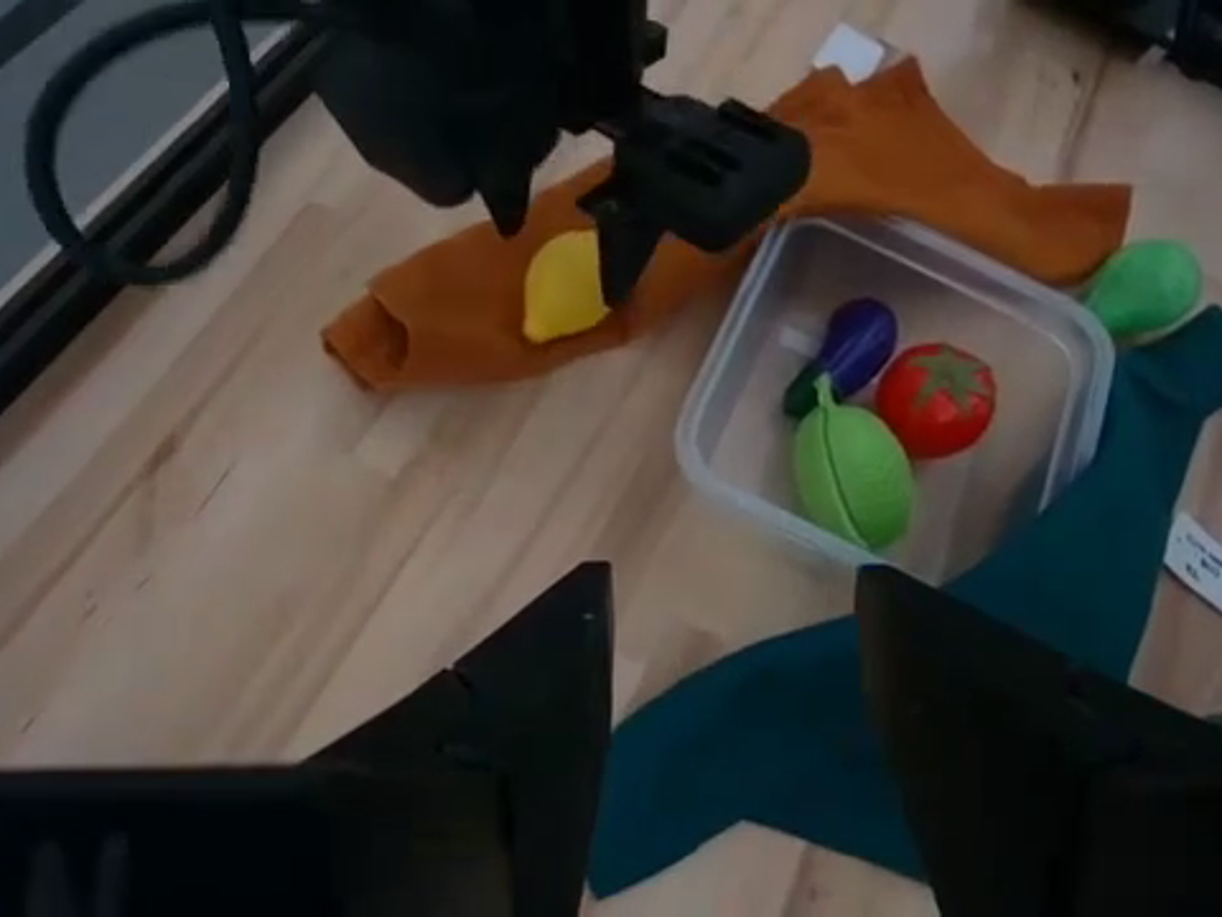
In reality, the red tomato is 2.1 inches wide.
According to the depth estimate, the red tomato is 15.0 inches from the camera.
